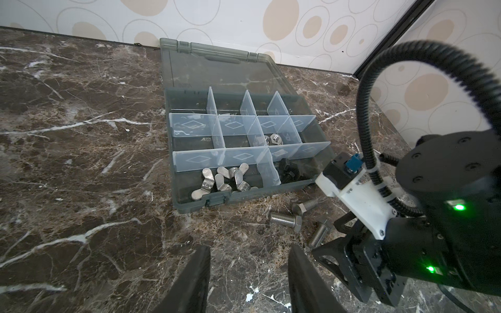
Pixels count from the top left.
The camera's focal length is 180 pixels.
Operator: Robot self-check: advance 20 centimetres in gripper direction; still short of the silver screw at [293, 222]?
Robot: no
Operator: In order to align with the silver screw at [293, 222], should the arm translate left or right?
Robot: right
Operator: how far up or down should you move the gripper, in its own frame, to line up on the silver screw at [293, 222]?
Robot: down 12.9 centimetres
